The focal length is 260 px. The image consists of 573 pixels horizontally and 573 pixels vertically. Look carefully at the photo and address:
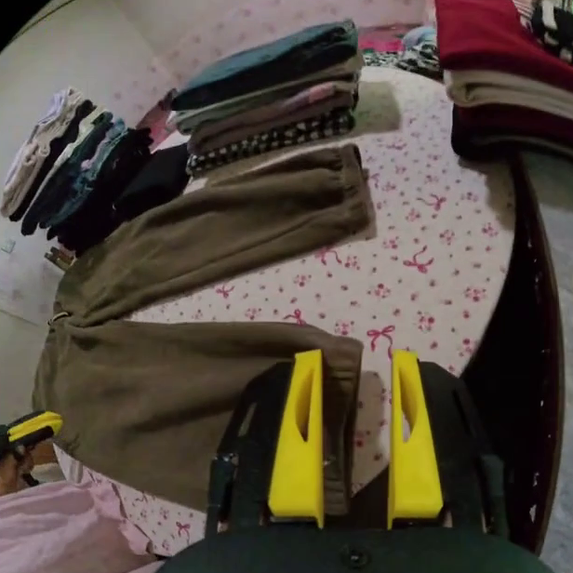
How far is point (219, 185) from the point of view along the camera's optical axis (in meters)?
0.43

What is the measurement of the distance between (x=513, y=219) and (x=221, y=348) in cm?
34.7

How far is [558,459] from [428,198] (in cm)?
28.7

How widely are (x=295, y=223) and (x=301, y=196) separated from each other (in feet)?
0.11

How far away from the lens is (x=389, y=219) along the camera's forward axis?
276 millimetres

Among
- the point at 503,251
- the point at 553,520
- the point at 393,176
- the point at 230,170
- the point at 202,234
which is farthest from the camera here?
the point at 230,170

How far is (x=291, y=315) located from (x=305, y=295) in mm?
26

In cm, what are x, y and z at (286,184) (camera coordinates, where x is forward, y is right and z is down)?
(32.6, -0.4, -12.8)

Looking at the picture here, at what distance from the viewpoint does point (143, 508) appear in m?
0.25

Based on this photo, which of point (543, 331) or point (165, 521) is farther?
point (165, 521)

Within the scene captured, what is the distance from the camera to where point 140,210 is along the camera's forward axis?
1.910 ft

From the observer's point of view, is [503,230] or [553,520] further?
[503,230]

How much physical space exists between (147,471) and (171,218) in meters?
0.41

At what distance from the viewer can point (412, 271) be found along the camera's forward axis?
232mm

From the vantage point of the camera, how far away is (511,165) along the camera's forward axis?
9.45 inches

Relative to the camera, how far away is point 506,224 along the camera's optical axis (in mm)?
211

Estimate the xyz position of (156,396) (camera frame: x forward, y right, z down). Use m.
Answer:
(0.290, -0.168, 0.123)

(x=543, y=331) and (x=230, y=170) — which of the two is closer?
(x=543, y=331)

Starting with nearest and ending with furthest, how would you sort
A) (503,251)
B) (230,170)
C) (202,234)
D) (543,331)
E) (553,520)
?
(553,520) → (543,331) → (503,251) → (202,234) → (230,170)

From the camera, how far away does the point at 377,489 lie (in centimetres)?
15.2

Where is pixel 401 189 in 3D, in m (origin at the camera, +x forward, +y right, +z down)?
(0.292, 0.130, -0.124)

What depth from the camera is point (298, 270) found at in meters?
0.29

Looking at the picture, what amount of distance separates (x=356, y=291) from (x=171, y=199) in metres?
0.47
